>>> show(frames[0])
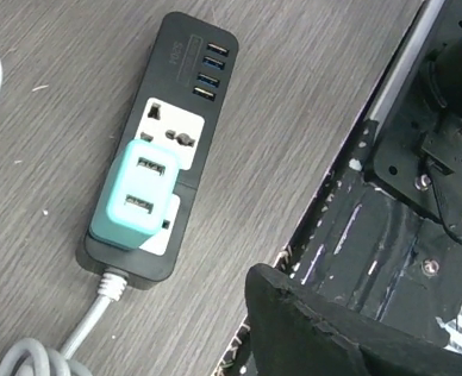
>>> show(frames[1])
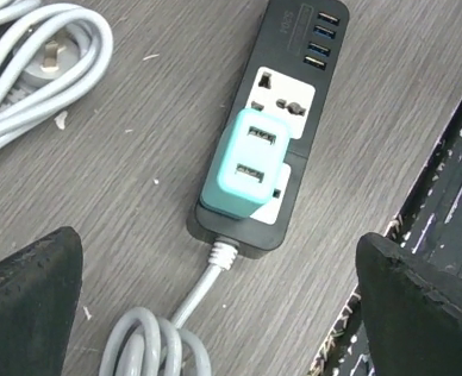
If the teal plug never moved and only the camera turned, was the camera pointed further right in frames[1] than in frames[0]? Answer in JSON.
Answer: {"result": "no"}
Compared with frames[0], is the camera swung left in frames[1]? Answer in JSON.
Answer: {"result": "yes"}
